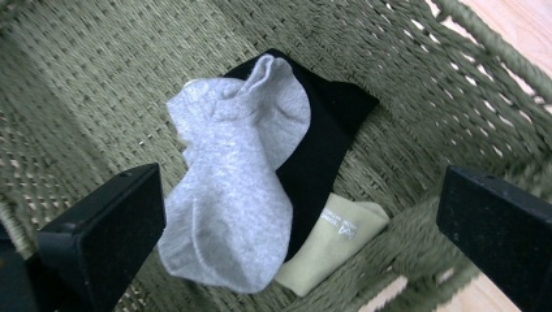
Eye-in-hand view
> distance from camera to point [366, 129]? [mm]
Roughly 228 mm from the viewpoint.
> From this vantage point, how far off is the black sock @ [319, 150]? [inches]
Roughly 8.4 in.
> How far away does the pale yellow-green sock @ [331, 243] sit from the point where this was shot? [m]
0.200 m from the camera.
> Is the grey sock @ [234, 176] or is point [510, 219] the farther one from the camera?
The grey sock @ [234, 176], it's more distant.
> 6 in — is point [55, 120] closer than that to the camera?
No
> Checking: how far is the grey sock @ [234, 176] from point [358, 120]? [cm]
Around 10.4 cm, point to point.
